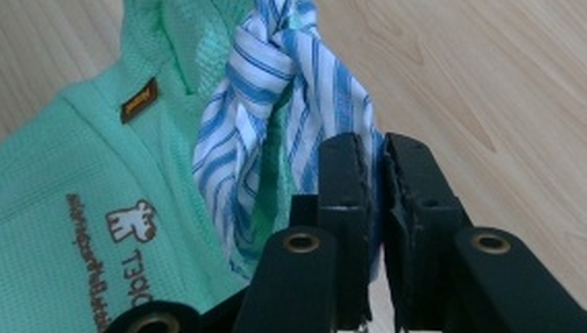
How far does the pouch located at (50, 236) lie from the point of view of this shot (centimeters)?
Roughly 23.0 cm.
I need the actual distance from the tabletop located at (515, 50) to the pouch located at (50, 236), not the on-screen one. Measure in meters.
About 0.299 m, straight-line.
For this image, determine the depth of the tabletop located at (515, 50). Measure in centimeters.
29.2 cm, roughly.
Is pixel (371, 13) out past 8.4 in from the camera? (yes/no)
Yes.
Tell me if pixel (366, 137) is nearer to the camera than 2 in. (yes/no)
No.
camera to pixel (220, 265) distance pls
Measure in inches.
Around 8.8 in.
